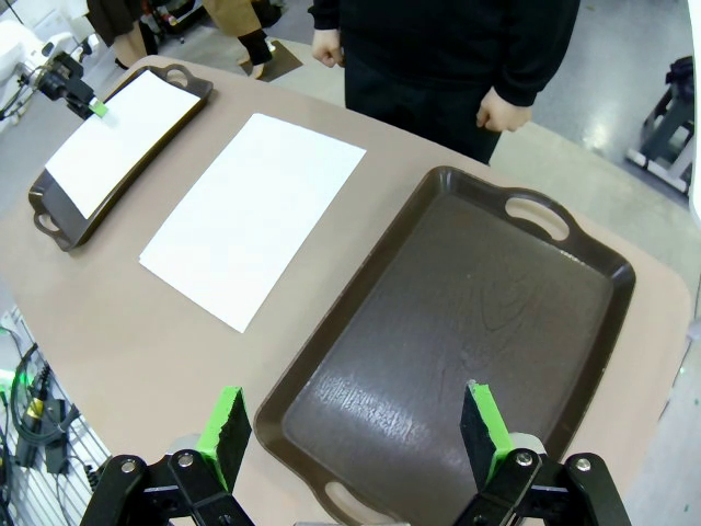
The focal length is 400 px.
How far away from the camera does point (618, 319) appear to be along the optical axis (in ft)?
1.202

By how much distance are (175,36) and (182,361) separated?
288.3 cm

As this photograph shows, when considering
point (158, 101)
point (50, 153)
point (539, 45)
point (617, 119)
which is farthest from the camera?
point (50, 153)

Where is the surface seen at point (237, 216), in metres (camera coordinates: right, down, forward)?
(-0.157, -0.080, 0.521)

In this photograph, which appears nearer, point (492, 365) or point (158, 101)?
point (492, 365)

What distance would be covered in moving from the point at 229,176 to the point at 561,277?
47.0cm

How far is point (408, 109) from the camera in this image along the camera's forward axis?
2.389 feet

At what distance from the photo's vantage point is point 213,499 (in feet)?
0.242

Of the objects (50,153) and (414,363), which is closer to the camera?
(414,363)

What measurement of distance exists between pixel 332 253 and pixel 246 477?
28.0cm

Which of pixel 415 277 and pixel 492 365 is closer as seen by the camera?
pixel 492 365

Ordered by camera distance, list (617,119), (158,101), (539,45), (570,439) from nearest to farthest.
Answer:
1. (570,439)
2. (539,45)
3. (158,101)
4. (617,119)

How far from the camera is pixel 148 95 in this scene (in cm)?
68.0

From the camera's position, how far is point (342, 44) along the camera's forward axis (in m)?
0.692

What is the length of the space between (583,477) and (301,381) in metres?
0.353

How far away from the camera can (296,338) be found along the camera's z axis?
0.440 meters

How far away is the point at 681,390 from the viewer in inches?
42.15

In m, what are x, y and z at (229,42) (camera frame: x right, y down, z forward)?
(-0.802, -1.520, 2.179)

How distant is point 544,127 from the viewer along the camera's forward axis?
1.620 m

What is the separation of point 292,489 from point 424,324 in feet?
0.748

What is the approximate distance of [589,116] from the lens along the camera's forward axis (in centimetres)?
162.2

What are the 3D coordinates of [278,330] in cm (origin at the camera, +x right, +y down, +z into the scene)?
(-8.5, 6.4, 44.7)

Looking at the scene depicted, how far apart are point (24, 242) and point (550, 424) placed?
3.021 ft
